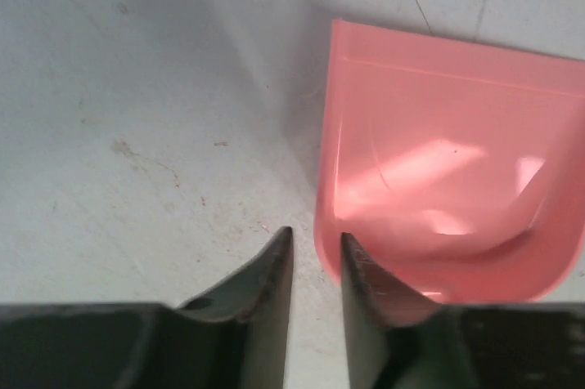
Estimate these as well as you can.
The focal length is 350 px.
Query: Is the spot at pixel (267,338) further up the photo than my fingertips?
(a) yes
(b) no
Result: b
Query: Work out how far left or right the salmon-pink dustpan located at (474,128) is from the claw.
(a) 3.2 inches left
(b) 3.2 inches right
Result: b
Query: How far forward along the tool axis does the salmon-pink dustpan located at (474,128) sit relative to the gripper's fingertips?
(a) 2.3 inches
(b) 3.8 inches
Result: a
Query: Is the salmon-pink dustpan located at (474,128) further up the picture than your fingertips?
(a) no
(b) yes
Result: b
